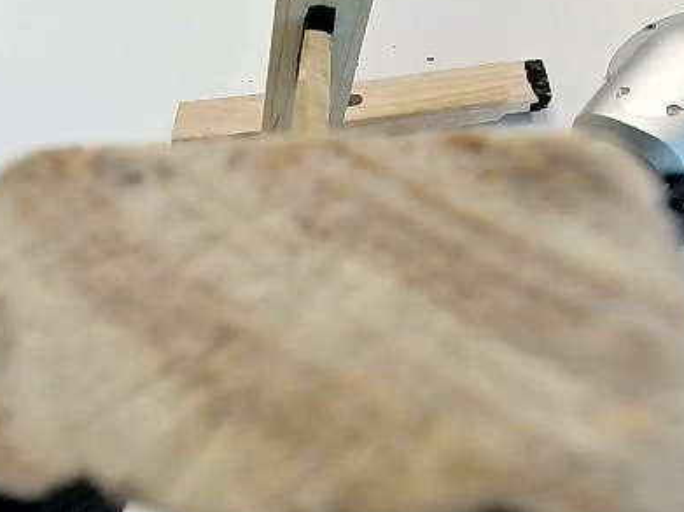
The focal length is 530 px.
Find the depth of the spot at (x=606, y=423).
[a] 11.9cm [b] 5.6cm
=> b
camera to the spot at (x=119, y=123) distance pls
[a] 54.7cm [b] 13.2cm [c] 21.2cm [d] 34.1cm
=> d
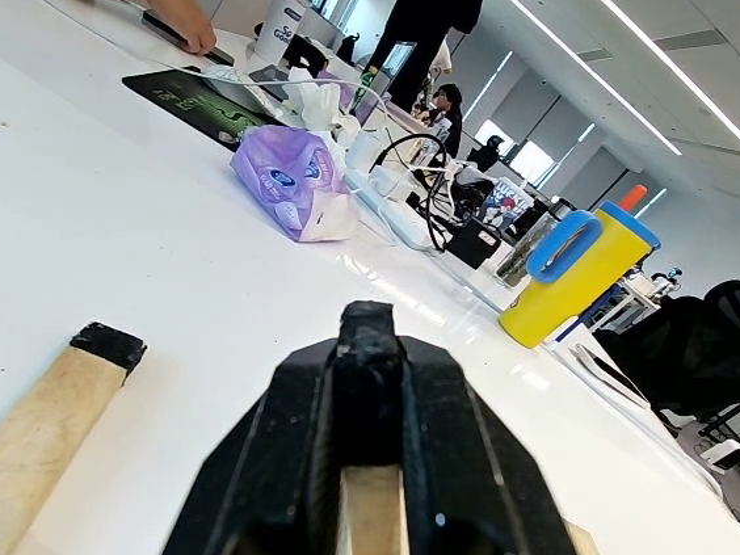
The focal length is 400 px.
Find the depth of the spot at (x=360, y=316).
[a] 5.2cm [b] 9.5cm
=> b
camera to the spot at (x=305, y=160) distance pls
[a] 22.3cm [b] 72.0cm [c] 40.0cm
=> c
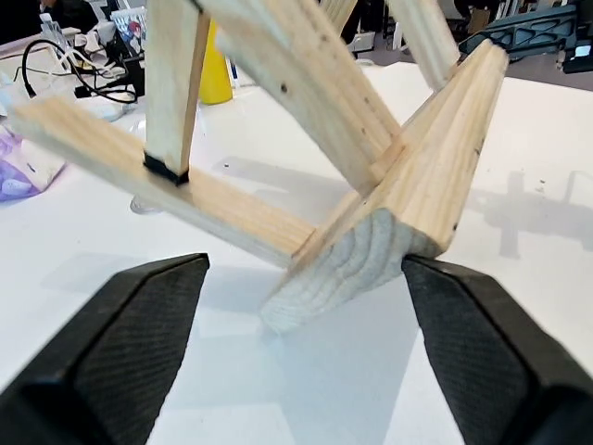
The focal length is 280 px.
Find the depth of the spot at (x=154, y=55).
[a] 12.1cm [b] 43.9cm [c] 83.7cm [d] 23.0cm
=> a
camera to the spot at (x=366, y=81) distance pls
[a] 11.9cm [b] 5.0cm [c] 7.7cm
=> a
